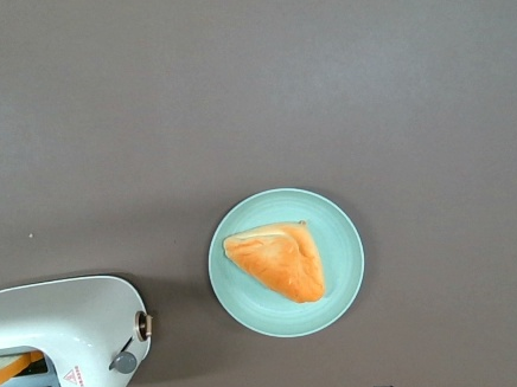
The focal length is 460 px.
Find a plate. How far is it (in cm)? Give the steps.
Location: (254, 304)
Edge pixels: (209, 262), (363, 262)
Apparent size = 363 − 209 = 154 px
True size ≈ 20.2 cm
Depth = focal length × true size / apparent size = 460 × 20.2 / 154 = 60.3 cm
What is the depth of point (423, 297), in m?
0.62
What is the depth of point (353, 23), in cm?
55.3
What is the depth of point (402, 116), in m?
0.57
